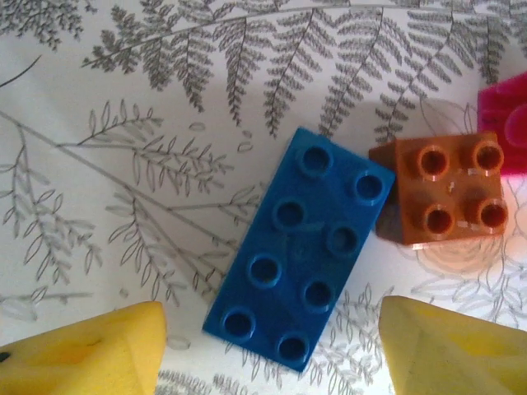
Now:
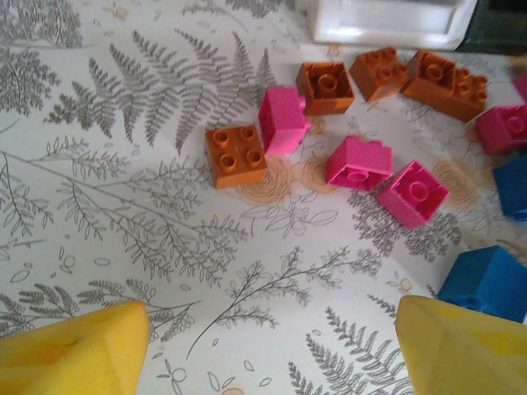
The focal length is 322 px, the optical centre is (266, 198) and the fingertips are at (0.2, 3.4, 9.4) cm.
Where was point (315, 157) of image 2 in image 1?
out of view
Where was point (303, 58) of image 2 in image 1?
out of view
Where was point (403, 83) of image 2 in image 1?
out of view
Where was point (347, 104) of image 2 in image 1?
out of view
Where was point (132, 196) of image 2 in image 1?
[231, 233]
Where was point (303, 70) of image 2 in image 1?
out of view
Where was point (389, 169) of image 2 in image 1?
out of view
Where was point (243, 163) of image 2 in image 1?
[461, 219]
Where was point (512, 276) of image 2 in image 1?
out of view
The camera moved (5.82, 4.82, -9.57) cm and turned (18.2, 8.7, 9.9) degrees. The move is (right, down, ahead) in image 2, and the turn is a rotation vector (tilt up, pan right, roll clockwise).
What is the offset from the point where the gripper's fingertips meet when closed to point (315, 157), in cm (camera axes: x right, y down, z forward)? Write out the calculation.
Match in image 1: out of view, so can't triangulate
Depth by eye ≈ 22.4 cm
Right of the camera = (x - centre x) · depth / focal length = (315 - 266) · 22.4 / 322 = 3.4 cm
Down from the camera = (y - centre y) · depth / focal length = (157 - 198) · 22.4 / 322 = -2.9 cm
Offset = (right, down, depth) - fingertips = (3.4, -2.9, 22.4) - (0.2, 3.4, 9.4) = (3.2, -6.3, 13.0) cm
Between the fingers? no
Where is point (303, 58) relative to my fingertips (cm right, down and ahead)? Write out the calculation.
Match in image 1: out of view, so can't triangulate
Depth by eye ≈ 25.1 cm
Right of the camera = (x - centre x) · depth / focal length = (303 - 266) · 25.1 / 322 = 2.9 cm
Down from the camera = (y - centre y) · depth / focal length = (58 - 198) · 25.1 / 322 = -10.9 cm
Offset = (right, down, depth) - fingertips = (2.9, -10.9, 25.1) - (0.2, 3.4, 9.4) = (2.7, -14.3, 15.7) cm
Between the fingers? no
